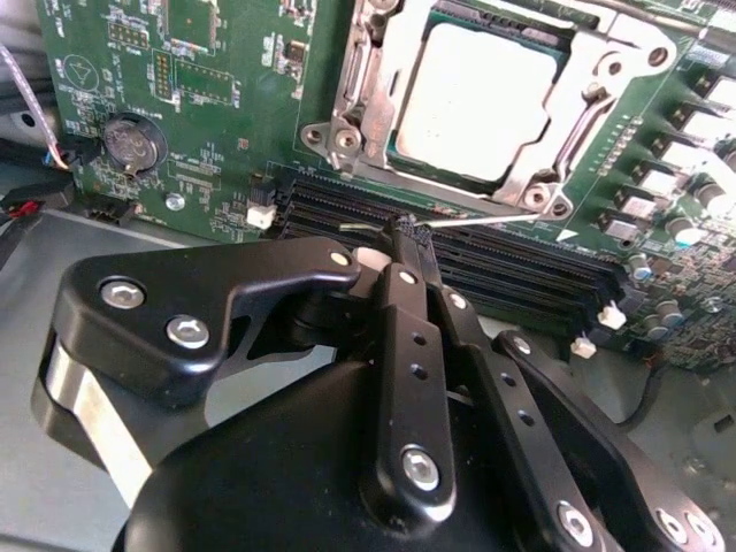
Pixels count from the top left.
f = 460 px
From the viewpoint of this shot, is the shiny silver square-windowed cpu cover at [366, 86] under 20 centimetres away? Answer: Yes
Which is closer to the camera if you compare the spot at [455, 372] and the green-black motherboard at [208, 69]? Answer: spot at [455, 372]
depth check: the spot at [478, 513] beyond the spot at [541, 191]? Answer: No
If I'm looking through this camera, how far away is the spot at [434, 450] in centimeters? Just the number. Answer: 6.7
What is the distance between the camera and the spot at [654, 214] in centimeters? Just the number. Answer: 16.6
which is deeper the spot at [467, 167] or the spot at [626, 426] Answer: spot at [626, 426]
